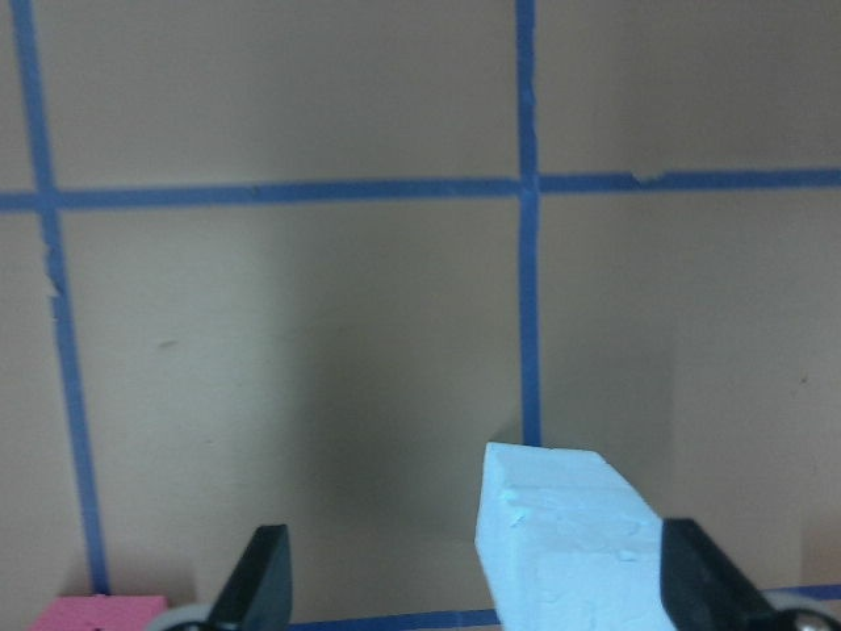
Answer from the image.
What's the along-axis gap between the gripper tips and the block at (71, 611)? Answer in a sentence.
Measured along the approach axis, the fingertips are short of the block at (71, 611) by 5.6 inches.
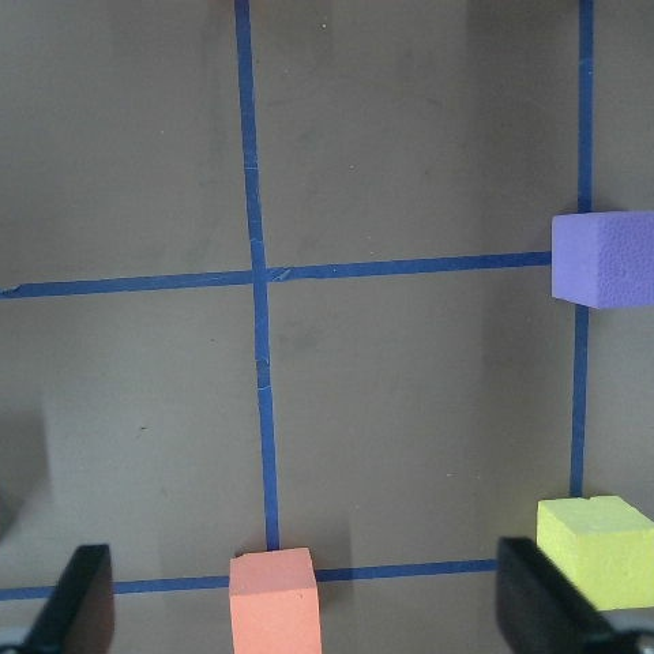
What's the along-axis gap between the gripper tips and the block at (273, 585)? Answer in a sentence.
Measured along the approach axis, the fingertips are short of the block at (273, 585) by 10.8 inches.
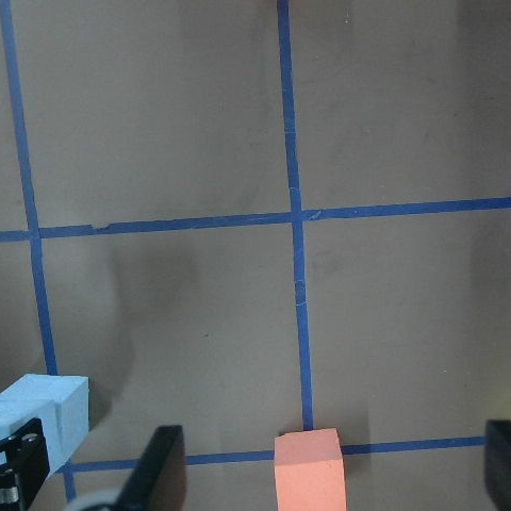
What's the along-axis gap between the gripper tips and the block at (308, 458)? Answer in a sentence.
Measured along the approach axis, the fingertips are short of the block at (308, 458) by 10.8 inches.
